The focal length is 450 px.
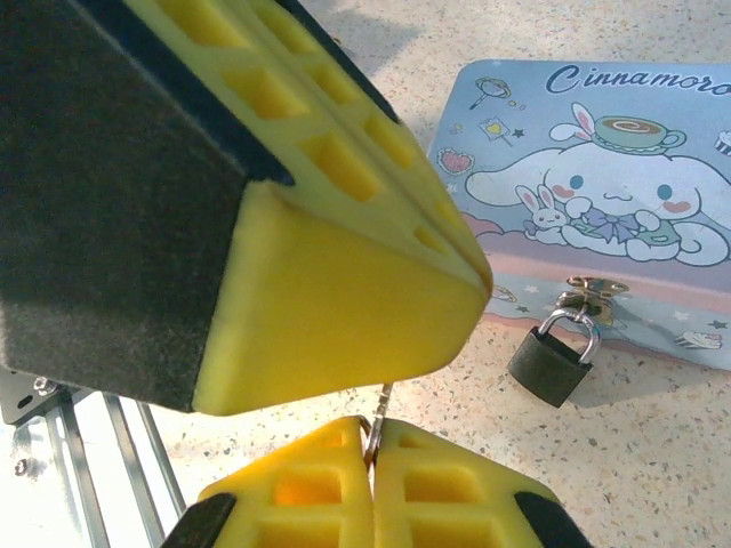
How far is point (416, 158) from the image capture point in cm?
7.5

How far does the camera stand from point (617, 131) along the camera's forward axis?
0.679 ft

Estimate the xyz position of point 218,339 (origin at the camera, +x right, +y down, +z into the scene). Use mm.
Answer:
(-16, 7, 49)

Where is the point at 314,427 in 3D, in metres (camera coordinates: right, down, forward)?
(-0.029, 0.082, 0.247)

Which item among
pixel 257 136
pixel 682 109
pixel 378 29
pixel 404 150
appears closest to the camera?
pixel 257 136

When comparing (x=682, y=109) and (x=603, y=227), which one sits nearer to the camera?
(x=603, y=227)

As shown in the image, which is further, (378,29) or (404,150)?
(378,29)

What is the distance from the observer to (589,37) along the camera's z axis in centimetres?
35.3

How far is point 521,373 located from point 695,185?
112mm

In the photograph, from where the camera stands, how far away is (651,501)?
0.195 metres

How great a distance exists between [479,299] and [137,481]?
0.268m

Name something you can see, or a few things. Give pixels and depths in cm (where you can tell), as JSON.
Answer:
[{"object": "padlock", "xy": [554, 363], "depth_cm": 20.9}, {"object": "key", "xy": [378, 411]}]

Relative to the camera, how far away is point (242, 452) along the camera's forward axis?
0.249 metres

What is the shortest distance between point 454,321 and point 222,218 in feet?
0.114

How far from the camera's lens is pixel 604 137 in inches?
8.16

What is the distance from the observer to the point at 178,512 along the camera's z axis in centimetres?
24.0

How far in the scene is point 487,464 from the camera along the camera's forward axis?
0.072 meters

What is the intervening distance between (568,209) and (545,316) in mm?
59
